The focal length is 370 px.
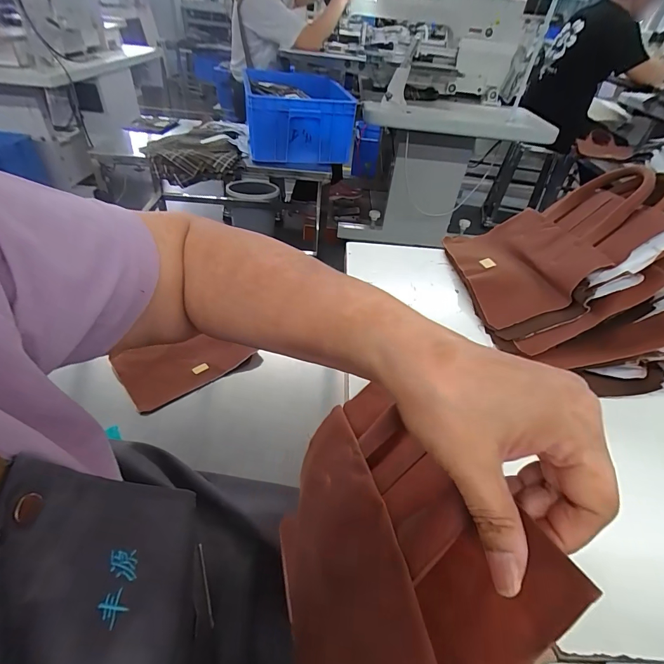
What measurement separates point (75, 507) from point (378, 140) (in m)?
2.465

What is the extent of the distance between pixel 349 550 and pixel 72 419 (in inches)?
7.88

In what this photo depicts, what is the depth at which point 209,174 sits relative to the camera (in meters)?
1.221

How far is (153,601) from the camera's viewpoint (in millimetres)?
217

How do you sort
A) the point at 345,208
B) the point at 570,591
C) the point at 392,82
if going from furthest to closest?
the point at 345,208
the point at 392,82
the point at 570,591

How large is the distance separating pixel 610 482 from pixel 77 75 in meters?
2.389

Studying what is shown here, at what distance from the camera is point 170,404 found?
66.5 centimetres

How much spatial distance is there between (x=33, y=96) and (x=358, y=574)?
7.634ft

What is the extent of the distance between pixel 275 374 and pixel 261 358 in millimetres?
50

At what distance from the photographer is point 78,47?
1.860m

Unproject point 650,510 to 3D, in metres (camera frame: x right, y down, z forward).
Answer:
(0.267, 0.150, 0.310)

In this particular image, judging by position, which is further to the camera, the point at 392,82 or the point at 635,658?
the point at 392,82

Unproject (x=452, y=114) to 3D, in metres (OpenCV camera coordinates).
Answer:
(0.493, -0.886, 1.506)

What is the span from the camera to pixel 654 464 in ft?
1.126

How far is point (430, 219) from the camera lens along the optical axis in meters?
1.912

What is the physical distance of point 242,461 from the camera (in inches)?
24.67

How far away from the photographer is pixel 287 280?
0.233 meters

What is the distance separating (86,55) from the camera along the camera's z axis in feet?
6.110

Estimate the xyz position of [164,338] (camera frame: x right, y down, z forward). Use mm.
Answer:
(-137, 5, 302)

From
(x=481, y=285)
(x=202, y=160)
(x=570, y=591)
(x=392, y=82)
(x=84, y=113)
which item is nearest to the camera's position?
(x=570, y=591)

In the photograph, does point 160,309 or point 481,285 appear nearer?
point 160,309

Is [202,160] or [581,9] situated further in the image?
[581,9]

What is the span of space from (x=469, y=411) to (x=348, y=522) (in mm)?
142
